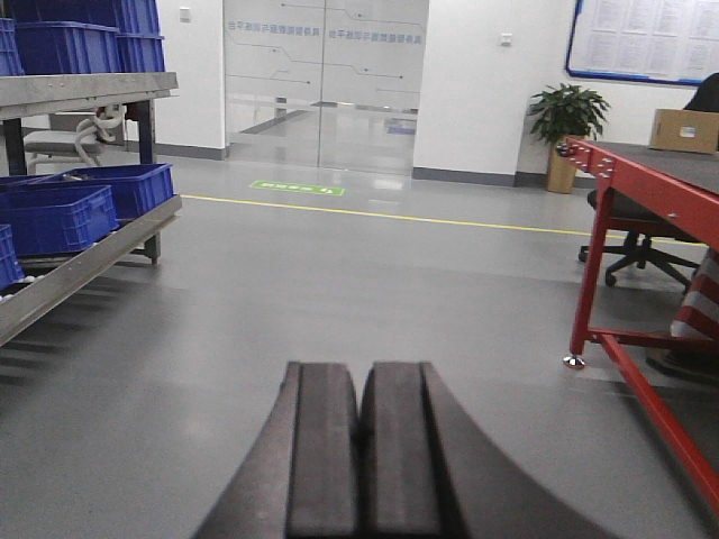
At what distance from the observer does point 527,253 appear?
10.804 ft

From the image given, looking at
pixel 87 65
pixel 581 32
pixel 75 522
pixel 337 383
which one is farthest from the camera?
pixel 581 32

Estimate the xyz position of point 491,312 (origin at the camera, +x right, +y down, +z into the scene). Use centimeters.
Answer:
(57.3, 26.9, 245.4)

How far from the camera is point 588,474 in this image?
1511mm

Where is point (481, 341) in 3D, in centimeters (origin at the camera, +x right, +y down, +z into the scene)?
(47.0, 35.6, 218.7)

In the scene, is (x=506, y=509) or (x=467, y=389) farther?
(x=467, y=389)

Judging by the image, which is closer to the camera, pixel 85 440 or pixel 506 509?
pixel 506 509

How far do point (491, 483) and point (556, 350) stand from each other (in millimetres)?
2238

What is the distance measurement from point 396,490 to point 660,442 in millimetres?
1888

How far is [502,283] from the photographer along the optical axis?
2.797 m

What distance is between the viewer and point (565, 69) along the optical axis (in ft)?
16.580

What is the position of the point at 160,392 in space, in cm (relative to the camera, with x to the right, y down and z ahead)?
(-62.8, 43.6, 171.9)

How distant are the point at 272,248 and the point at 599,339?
5.663 ft

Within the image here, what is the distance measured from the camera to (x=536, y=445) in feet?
5.294

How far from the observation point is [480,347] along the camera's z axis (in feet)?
7.013

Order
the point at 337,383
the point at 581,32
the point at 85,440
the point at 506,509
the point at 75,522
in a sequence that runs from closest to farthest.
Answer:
the point at 506,509
the point at 337,383
the point at 75,522
the point at 85,440
the point at 581,32

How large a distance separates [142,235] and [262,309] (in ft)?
1.833

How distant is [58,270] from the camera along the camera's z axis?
1625 millimetres

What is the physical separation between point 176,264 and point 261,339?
2.905 feet

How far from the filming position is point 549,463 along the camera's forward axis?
1.545 metres

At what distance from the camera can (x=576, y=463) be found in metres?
1.552

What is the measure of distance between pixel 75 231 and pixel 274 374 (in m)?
0.804
